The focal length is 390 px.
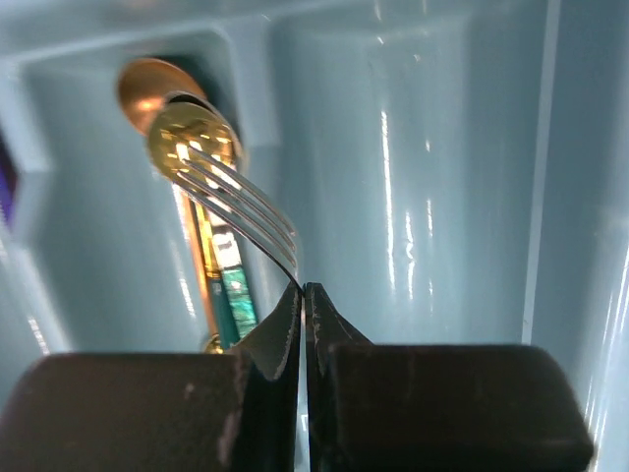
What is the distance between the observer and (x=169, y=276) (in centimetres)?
25.9

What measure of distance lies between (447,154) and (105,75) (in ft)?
0.597

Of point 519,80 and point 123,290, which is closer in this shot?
point 519,80

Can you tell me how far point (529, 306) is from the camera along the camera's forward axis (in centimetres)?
22.9

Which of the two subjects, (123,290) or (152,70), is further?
(123,290)

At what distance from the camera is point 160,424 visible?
0.030m

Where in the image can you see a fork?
(241, 211)

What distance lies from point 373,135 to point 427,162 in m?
0.033

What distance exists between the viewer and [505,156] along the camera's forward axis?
201mm

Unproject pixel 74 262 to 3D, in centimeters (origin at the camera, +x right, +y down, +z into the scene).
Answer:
(-13.1, 1.3, 20.7)

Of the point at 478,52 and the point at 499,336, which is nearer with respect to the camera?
the point at 478,52

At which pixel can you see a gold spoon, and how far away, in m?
(187,138), 0.180 m

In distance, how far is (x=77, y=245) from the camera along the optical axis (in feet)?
0.684

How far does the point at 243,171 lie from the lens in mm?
176

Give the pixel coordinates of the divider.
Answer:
(246, 88)

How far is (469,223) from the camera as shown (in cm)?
21.9

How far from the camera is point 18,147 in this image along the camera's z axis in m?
0.191

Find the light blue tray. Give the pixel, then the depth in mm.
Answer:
(423, 197), 217 mm

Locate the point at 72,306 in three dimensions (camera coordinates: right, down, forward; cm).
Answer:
(-13.1, 3.7, 20.5)

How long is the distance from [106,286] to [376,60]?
19.7cm

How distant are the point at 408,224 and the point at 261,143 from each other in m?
0.102
